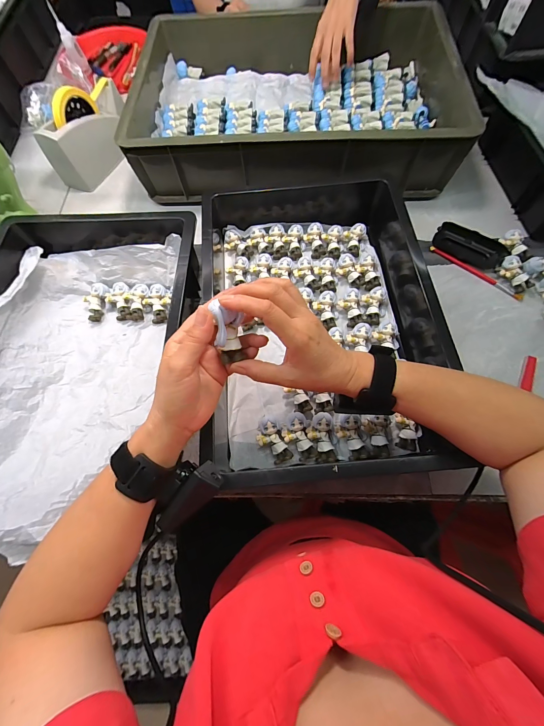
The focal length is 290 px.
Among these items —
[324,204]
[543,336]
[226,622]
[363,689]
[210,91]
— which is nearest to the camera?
[363,689]

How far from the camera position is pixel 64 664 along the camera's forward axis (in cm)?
19.9

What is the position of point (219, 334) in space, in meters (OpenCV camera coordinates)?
(-0.047, -0.025, 0.252)

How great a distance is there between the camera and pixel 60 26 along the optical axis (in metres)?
0.640

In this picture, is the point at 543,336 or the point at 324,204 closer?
the point at 543,336

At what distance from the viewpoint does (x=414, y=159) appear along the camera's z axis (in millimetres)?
465

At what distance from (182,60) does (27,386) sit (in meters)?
0.725

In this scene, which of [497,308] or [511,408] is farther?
[497,308]

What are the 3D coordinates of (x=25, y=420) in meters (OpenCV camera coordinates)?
(-0.333, 0.078, 0.386)

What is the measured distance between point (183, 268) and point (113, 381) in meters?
0.183

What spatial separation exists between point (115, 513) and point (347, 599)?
7.74 inches

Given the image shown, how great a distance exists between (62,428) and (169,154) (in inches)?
17.53

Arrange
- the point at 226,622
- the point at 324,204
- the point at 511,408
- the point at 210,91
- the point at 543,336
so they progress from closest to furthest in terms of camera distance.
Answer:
1. the point at 226,622
2. the point at 511,408
3. the point at 543,336
4. the point at 324,204
5. the point at 210,91

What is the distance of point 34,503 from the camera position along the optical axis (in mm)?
304

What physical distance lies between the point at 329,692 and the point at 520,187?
675mm

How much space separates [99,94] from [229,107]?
244 millimetres

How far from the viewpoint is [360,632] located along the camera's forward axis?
0.654ft

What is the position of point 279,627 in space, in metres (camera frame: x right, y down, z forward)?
(0.006, 0.193, 0.209)

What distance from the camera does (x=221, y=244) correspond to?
0.493 meters

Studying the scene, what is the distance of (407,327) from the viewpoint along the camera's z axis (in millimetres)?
430

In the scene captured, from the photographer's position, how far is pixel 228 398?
39.8 centimetres

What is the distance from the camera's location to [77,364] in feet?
1.399

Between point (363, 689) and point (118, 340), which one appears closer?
point (363, 689)
